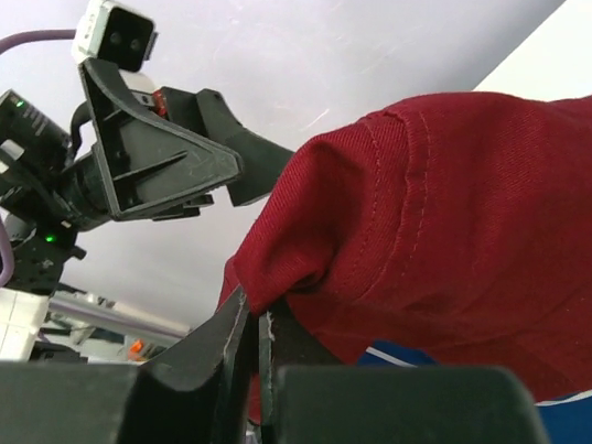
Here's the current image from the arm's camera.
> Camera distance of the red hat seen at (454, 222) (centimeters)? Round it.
12
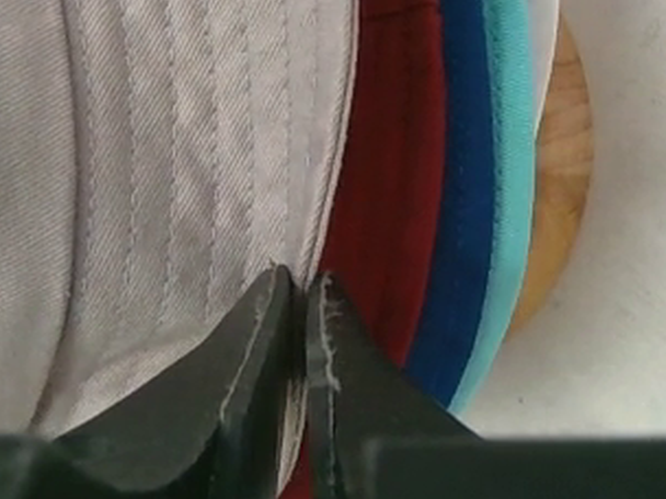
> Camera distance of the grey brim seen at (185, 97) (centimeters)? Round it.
16
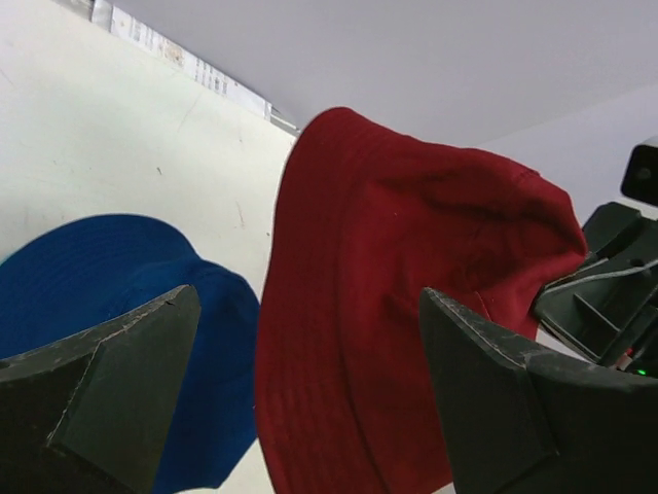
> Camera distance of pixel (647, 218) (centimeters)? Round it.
26
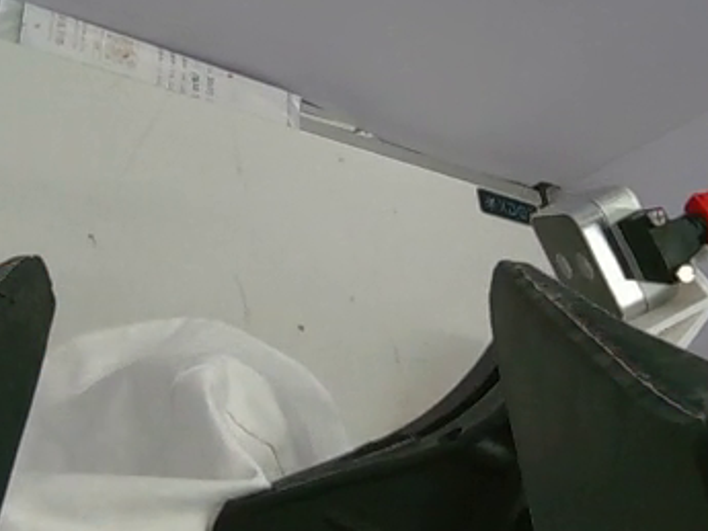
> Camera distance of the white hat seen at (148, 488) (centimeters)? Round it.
25
